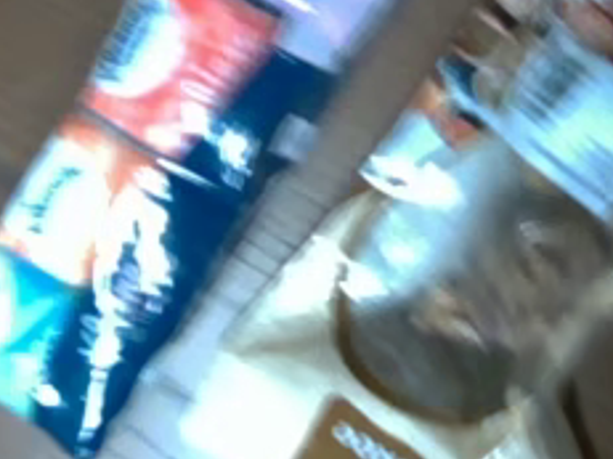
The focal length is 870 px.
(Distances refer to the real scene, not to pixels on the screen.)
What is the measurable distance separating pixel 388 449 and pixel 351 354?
0.110ft

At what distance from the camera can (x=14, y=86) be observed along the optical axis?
1.058 feet

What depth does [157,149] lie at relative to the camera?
0.846 ft

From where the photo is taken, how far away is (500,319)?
0.977 ft

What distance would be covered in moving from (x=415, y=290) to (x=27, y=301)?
131 mm

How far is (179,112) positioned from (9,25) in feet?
0.356

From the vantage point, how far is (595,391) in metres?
0.331

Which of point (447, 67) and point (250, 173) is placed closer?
point (250, 173)

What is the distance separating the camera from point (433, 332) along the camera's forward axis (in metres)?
0.299

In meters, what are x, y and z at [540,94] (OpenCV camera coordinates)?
(0.073, -0.044, 0.285)

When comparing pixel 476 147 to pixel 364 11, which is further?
pixel 476 147

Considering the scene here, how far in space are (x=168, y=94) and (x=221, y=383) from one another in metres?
0.127

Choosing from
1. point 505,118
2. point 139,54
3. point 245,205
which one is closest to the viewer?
point 139,54

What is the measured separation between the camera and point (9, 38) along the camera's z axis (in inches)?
12.55

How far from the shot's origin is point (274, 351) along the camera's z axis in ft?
1.053

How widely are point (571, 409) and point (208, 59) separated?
18.8 centimetres

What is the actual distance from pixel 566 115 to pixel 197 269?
125 millimetres

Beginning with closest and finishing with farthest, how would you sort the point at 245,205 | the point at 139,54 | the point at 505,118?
1. the point at 139,54
2. the point at 245,205
3. the point at 505,118

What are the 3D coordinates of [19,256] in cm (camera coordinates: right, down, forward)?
(-9.3, 0.9, 27.2)

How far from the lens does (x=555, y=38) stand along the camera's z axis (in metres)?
0.287

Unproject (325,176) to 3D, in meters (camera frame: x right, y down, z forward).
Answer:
(0.006, -0.020, 0.322)

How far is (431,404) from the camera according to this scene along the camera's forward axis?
29.1cm
